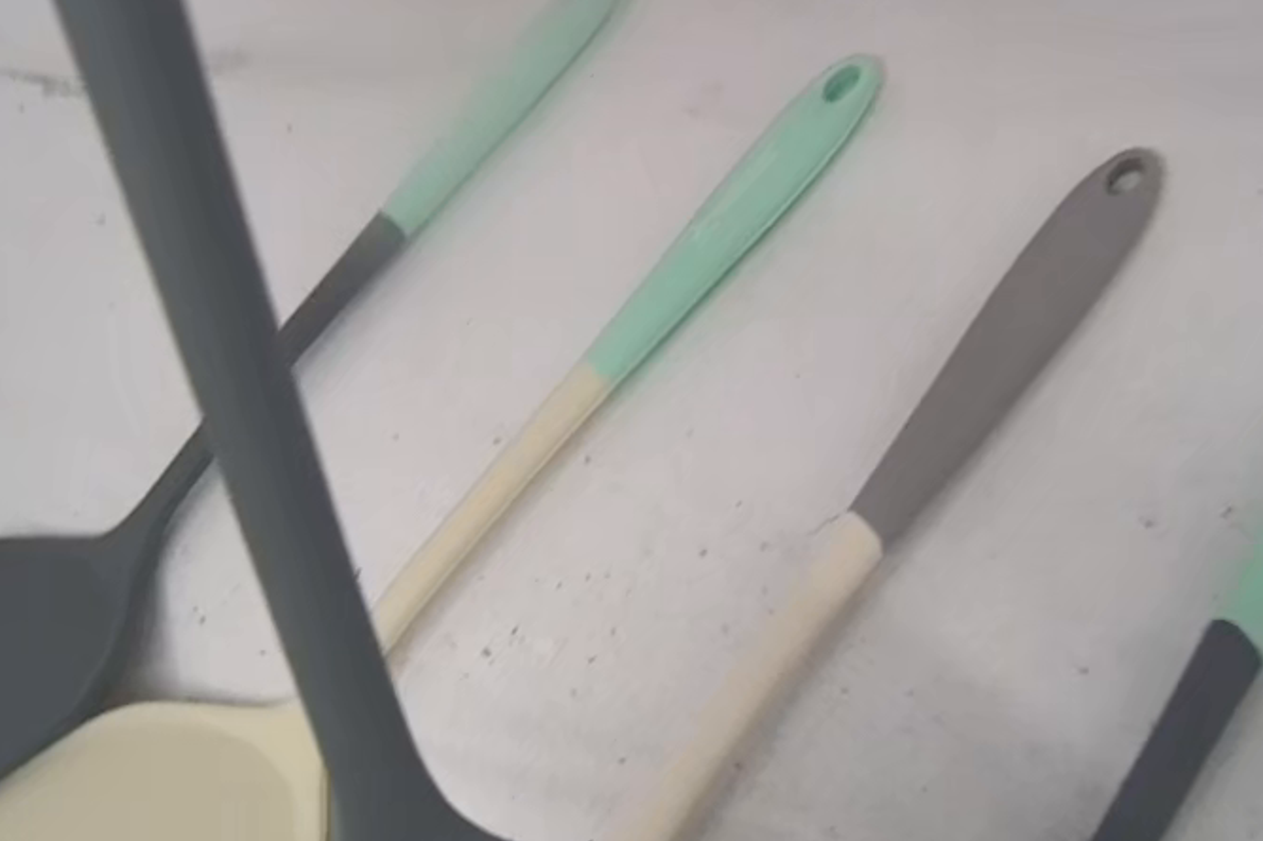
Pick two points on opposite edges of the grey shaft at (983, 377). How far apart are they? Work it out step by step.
Real span ≈ 11.6 cm
Edges: (873, 528), (1150, 152)
Span in pixels = √((1150 − 873)² + (528 − 152)²) = 467 px
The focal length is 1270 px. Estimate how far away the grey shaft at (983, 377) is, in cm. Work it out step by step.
Depth = focal length × real span ÷ span in pixels = 1270 × 11.6 ÷ 467 = 31.5 cm
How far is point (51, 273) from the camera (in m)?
0.443
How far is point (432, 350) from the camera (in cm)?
37.0
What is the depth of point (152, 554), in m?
0.374
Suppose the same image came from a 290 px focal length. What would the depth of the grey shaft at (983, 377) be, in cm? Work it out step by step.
Depth = focal length × real span ÷ span in pixels = 290 × 11.6 ÷ 467 = 7.2 cm
